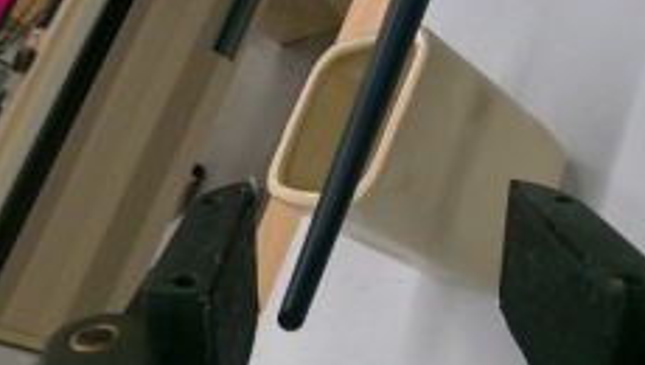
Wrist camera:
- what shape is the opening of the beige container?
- rounded rectangle
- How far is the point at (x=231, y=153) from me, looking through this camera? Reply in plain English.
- Along the camera's viewing axis, the point at (x=231, y=153) is 214.1 centimetres out.
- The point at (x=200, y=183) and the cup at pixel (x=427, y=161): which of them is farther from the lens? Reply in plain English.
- Given the point at (x=200, y=183) and the cup at pixel (x=427, y=161), the farther one from the lens is the point at (x=200, y=183).
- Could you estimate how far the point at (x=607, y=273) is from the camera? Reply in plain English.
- Along the camera's viewing axis, the point at (x=607, y=273) is 7.1 centimetres out.
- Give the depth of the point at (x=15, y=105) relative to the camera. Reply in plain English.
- The z-distance from the camera to the point at (x=15, y=105) is 127.7 centimetres.
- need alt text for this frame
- A dark rod crosses in front of a beige container, with black gripper fingers on either side.
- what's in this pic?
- A wrist camera view of a beige container on a white surface with a wooden edge, a thin dark rod in front of it, and two black gripper fingers in the foreground.
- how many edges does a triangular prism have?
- nine
